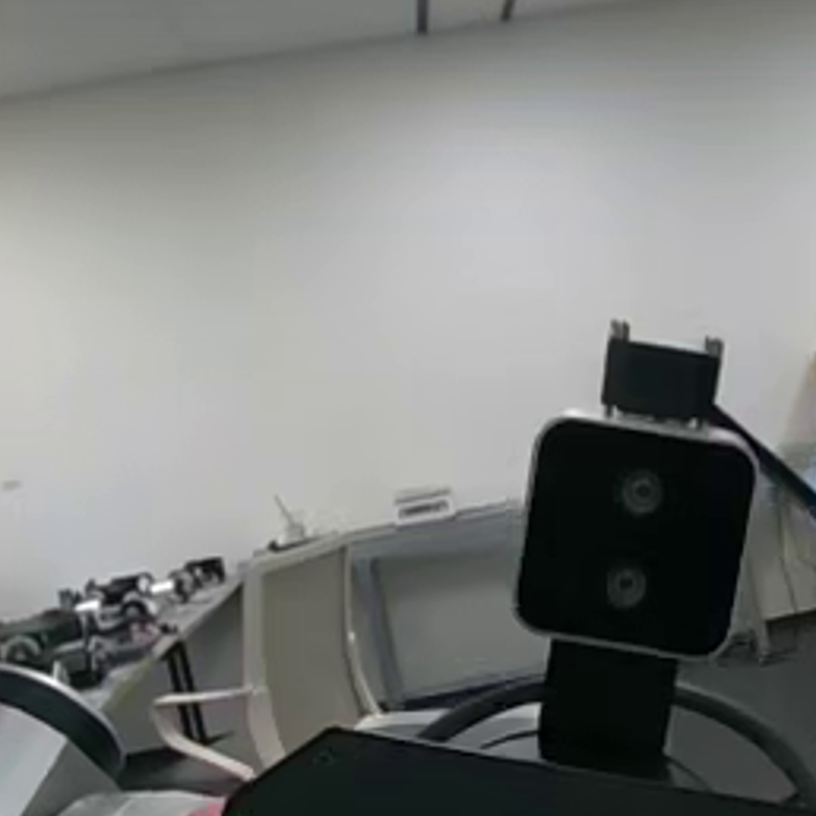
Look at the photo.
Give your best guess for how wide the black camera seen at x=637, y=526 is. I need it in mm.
I'd estimate 40 millimetres.
